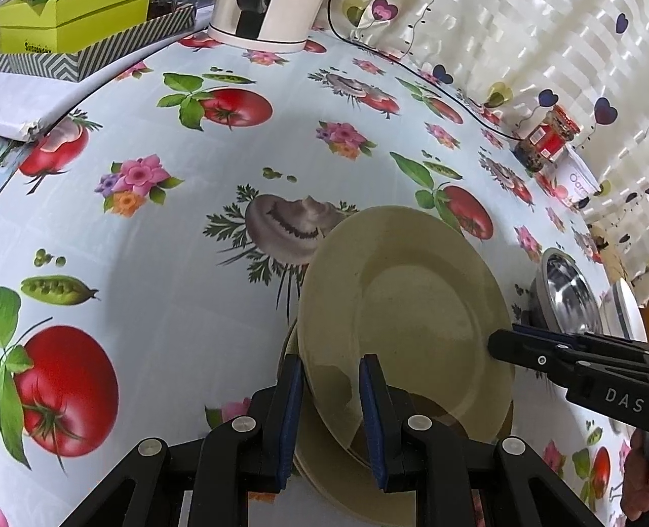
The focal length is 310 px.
point-to-point distance the spot at (211, 377)–the spot at (476, 429) (centimeters): 14.2
point-to-point distance the spot at (212, 446)–the spot at (381, 474) (centimeters): 4.3
point-to-point distance the spot at (423, 103)–the spot at (217, 211) (centimeters): 37.7
the spot at (217, 211)/the spot at (423, 103) farther from lens: spot at (423, 103)
the spot at (211, 377) vs the spot at (212, 446) nearer: spot at (212, 446)
the spot at (381, 474) range from camera (centimeters): 6.3
